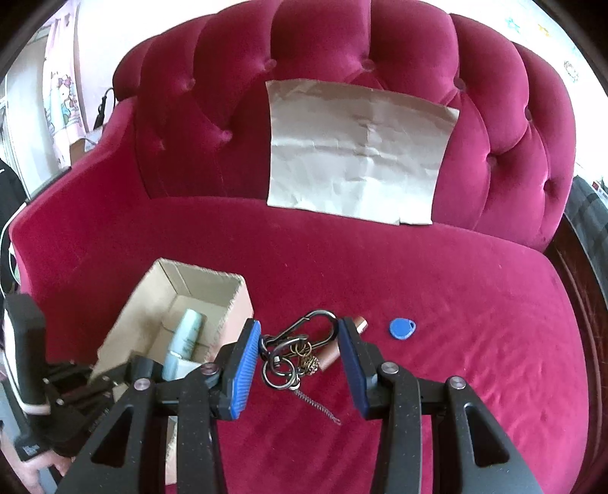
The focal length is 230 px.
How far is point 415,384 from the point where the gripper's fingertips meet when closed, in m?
0.076

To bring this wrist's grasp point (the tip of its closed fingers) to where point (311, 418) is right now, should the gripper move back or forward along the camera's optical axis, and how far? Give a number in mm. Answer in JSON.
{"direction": "forward", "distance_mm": 64}

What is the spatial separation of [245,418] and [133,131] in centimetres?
67.7

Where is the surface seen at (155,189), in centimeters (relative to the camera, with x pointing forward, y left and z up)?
(52.2, 39.0, 20.1)

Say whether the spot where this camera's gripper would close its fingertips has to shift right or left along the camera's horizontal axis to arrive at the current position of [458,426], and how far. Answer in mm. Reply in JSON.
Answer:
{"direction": "right", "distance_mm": 44}

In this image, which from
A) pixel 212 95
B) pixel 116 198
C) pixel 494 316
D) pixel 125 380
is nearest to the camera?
pixel 125 380

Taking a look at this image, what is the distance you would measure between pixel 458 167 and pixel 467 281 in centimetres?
20.5

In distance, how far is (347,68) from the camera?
301 millimetres

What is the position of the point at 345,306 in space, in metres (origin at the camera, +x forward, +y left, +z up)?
(0.278, -0.055, -0.052)

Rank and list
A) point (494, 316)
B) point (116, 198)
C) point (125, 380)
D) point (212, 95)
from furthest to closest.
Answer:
point (116, 198) > point (212, 95) > point (494, 316) > point (125, 380)

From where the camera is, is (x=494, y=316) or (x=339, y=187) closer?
(x=494, y=316)

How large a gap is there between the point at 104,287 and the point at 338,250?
405 millimetres

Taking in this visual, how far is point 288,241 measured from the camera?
36.1 cm

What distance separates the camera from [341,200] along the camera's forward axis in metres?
0.405

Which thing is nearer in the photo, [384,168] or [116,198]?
[384,168]

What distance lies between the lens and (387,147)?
339 mm

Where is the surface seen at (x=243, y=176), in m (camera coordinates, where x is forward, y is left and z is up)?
(0.449, 0.117, 0.179)

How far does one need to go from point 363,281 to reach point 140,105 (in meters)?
0.653

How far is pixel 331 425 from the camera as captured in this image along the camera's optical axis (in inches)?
7.35

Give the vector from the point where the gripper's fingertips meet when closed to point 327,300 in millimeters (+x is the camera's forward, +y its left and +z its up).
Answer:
(156, -32, -9)

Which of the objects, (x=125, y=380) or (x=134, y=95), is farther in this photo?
(x=134, y=95)

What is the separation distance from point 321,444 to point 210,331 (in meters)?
0.174

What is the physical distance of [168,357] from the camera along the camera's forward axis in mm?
210

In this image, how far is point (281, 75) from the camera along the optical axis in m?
0.324

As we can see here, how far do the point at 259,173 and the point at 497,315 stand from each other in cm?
48.2

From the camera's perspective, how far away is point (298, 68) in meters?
0.311

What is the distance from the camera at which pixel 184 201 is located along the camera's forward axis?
47.8 cm
